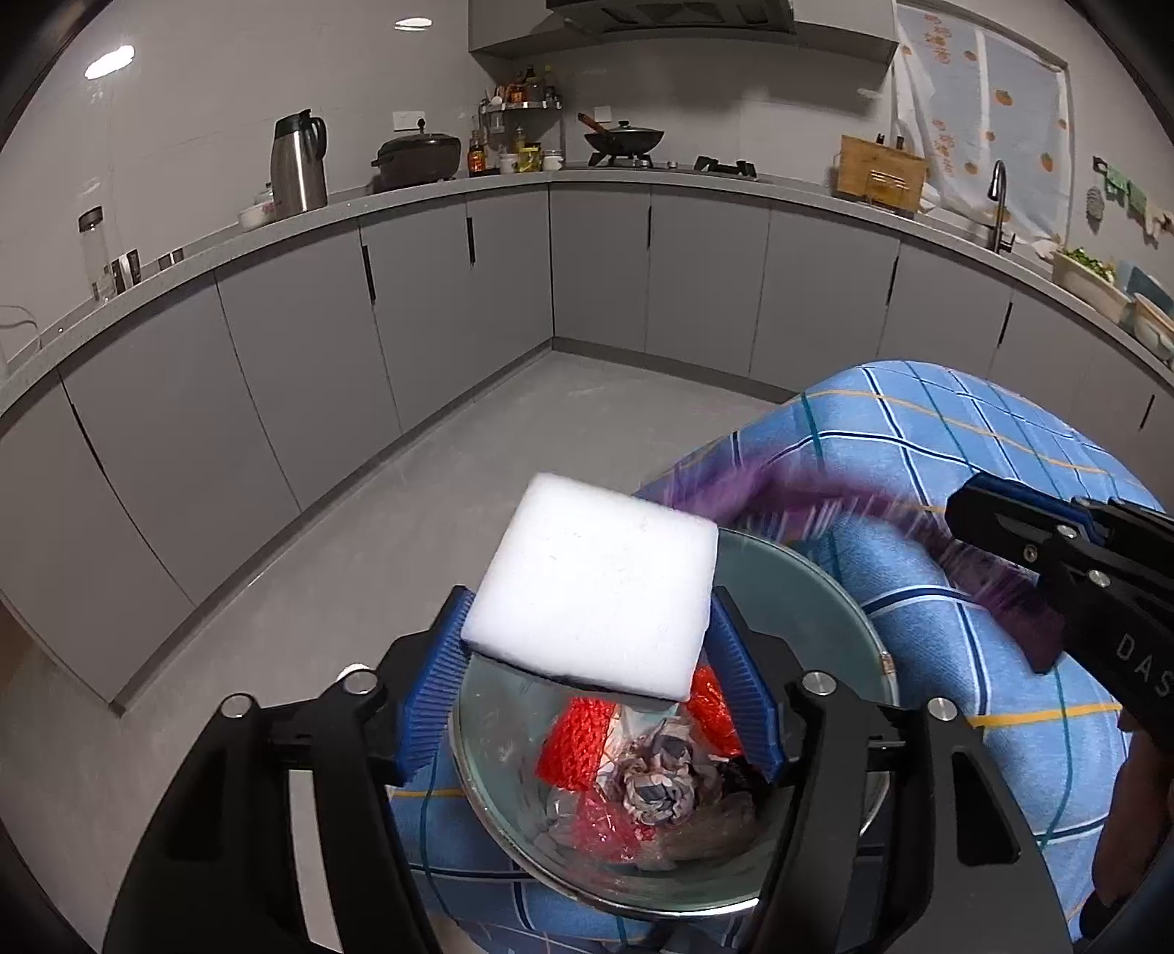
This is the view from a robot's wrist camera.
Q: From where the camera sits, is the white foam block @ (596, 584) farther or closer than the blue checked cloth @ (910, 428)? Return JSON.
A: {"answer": "closer"}
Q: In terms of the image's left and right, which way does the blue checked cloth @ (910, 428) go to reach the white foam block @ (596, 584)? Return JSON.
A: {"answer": "left"}
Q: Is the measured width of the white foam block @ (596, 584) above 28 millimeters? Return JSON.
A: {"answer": true}
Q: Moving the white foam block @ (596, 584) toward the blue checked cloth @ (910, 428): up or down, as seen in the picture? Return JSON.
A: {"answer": "up"}
